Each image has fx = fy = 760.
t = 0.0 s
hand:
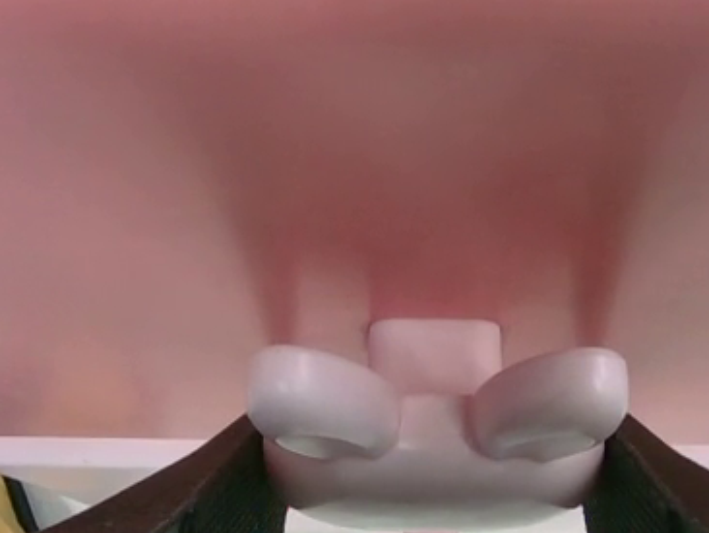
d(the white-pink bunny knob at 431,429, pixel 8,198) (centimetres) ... 6.4
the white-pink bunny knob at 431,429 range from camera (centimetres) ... 11.1
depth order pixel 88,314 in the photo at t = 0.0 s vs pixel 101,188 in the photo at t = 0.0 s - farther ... pixel 88,314 in the photo at t = 0.0 s
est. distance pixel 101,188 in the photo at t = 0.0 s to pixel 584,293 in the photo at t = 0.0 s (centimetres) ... 6.9
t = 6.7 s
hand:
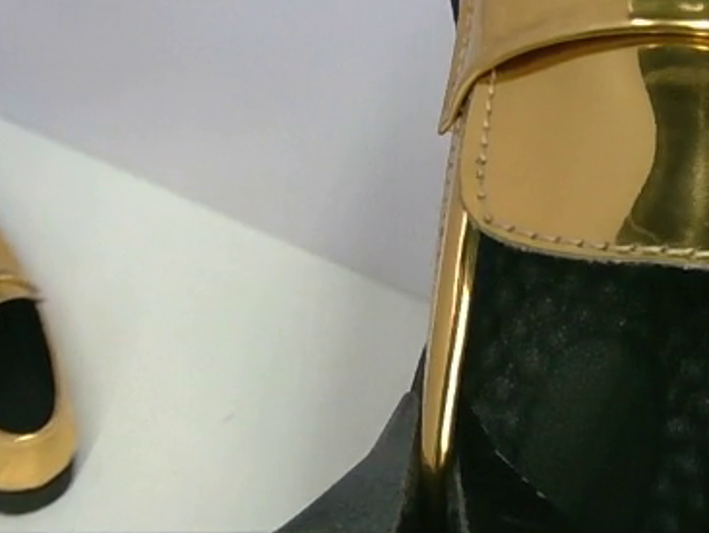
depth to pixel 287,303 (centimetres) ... 75.2
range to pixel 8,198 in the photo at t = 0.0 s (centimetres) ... 9.9
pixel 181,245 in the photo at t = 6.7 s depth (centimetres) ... 74.6
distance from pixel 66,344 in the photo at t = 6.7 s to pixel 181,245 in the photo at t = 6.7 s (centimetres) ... 14.5
